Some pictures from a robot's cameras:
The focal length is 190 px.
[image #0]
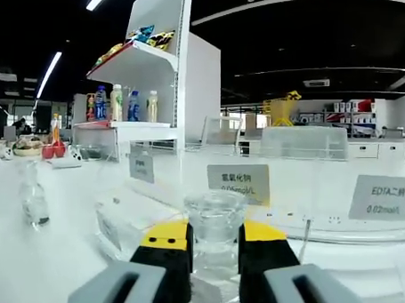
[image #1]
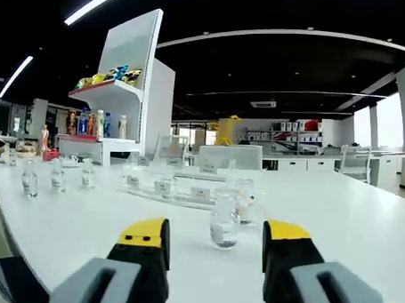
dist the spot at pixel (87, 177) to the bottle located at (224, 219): 456 mm
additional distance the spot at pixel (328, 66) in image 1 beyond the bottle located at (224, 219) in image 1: 2808 mm
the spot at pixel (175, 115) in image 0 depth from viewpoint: 951 mm
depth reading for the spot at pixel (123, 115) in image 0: 1163 mm
